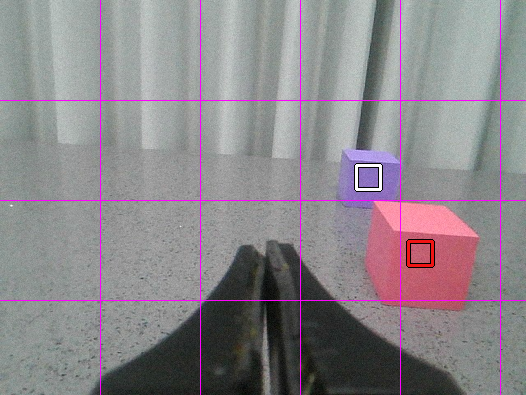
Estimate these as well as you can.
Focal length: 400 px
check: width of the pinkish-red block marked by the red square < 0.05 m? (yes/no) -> no
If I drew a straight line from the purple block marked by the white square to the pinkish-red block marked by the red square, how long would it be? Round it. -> The distance of the purple block marked by the white square from the pinkish-red block marked by the red square is about 0.20 m.
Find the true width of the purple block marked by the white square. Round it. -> A gripper closing on the purple block marked by the white square needs an opening of about 0.08 m.
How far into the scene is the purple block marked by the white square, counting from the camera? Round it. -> In this image, the depth of the purple block marked by the white square is roughly 0.48 m.
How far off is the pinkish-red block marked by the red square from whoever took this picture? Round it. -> Looking through the camera, the pinkish-red block marked by the red square is about 0.29 m away.
